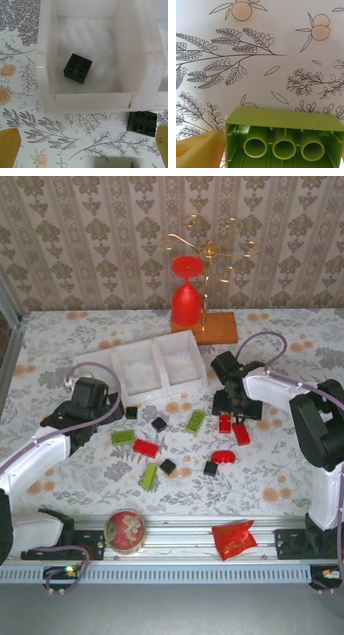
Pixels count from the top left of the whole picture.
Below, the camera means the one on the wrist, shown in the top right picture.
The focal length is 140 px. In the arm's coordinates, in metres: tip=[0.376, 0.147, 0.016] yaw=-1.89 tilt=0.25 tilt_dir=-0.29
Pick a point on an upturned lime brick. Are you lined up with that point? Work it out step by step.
Upturned lime brick: pixel (284, 140)
Spot straight below the gripper: (281, 136)
Gap right in the picture ≈ 0.001 m
Gap up in the picture ≈ 0.010 m (measured parallel to the ground, though from here the point appears below the landing spot)
Picture right, in the arm's axes = (cos(yaw), sin(yaw)) = (cos(-1.89), sin(-1.89)) = (-0.314, -0.949)
Picture up, in the arm's axes = (-sin(yaw), cos(yaw)) = (0.949, -0.314)
Move = gap right × picture right + gap up × picture up = 0.001 × (-0.314, -0.949) + 0.010 × (0.949, -0.314) = (0.009, -0.004) m
New position = tip + move = (0.376, 0.147) + (0.009, -0.004) = (0.385, 0.143) m
Length of the move = √(0.009² + (-0.004)²) = 0.010 m
Lined up (within 0.02 m)? 0.010 < 0.02, so yes
